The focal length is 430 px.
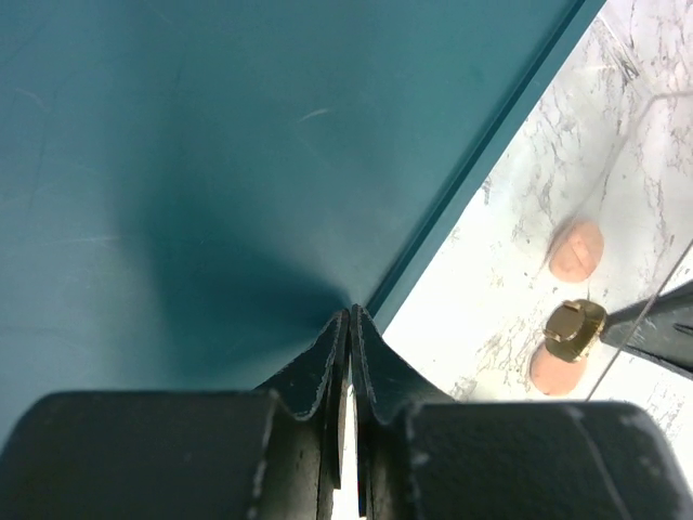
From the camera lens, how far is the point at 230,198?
0.13 metres

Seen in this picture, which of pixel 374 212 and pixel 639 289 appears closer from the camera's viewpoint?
pixel 374 212

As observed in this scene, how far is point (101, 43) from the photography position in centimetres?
10.8

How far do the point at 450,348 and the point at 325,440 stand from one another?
0.30 m

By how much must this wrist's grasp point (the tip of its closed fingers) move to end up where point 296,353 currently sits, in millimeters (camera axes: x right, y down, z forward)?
(-18, 14, 1)

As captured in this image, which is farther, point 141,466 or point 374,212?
point 374,212

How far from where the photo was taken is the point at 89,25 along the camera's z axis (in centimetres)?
10.6

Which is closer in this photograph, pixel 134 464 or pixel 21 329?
pixel 134 464

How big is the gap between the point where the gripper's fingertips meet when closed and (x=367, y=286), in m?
0.01

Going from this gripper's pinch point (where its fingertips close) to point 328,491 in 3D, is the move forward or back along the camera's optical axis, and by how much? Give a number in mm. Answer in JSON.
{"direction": "back", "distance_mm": 42}

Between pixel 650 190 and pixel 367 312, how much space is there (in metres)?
0.40

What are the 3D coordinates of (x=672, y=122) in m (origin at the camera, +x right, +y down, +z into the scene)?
(0.307, -0.133, 0.402)

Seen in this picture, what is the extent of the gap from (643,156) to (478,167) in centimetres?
34.3

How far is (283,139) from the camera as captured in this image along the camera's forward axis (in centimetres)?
13.1

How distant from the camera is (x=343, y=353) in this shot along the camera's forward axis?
125 mm

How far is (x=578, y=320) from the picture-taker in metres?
0.25

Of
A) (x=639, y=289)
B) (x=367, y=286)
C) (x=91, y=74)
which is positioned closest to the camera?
(x=91, y=74)

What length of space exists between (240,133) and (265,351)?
0.07 meters

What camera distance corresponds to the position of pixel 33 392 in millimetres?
122

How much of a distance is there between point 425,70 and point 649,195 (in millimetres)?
383

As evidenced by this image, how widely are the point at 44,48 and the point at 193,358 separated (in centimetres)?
9.4

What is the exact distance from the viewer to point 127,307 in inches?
4.94

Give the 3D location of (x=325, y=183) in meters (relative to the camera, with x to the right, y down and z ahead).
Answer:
(-0.009, -0.025, 0.139)

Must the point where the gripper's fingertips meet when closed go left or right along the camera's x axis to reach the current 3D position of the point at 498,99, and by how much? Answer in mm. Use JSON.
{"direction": "right", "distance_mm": 55}

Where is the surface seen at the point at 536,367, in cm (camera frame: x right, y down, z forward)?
(17.8, 10.3, 40.8)

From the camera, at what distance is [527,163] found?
35.5 cm

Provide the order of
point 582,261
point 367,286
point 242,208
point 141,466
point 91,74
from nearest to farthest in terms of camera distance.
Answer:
point 141,466
point 91,74
point 242,208
point 367,286
point 582,261
